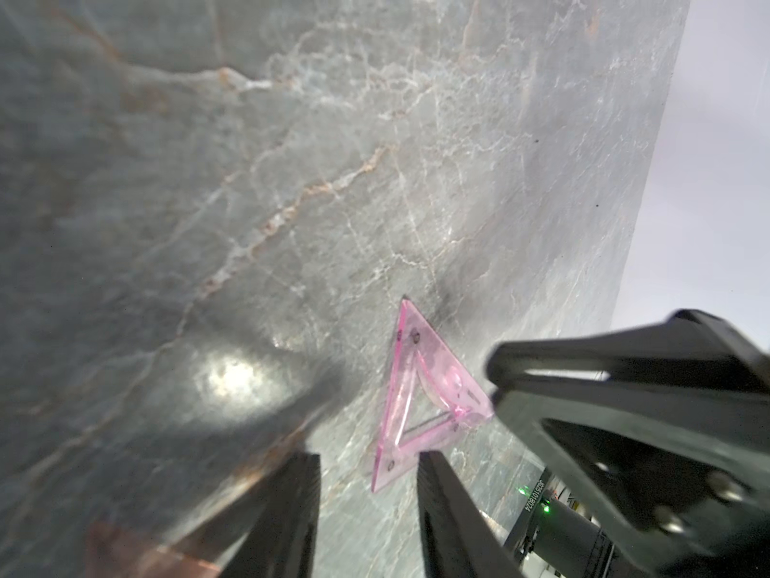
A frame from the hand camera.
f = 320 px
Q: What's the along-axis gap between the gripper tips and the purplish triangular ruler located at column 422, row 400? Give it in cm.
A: Approx. 3.9 centimetres.
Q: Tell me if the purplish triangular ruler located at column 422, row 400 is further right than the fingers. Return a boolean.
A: True
